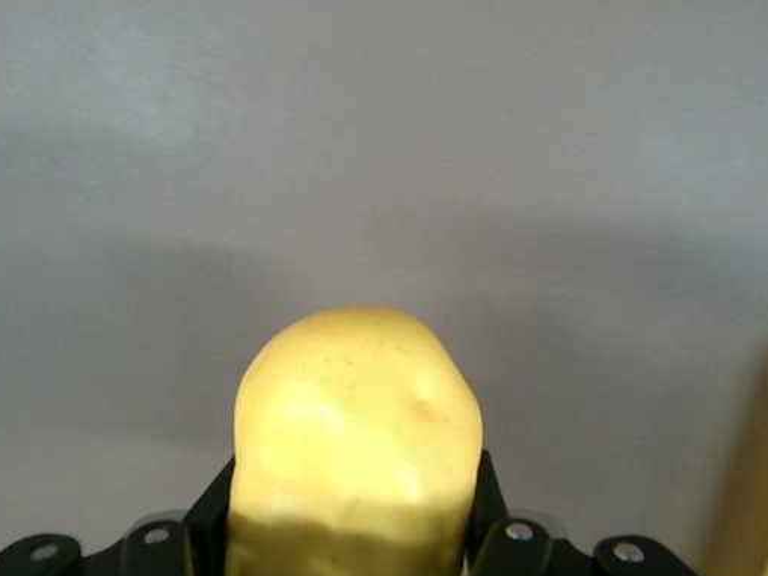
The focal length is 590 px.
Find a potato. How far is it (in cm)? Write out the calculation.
Position in the image: (359, 424)
Endpoints: (235, 468), (474, 482)
Span in the image = √((474 − 235)² + (482 − 468)²) = 239 px
Physical span ≈ 5.2 cm
Depth = focal length × physical span / span in the image = 590 × 5.2 / 239 = 12.8 cm
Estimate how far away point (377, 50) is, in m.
0.246
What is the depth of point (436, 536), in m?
0.121
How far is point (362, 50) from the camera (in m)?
0.246
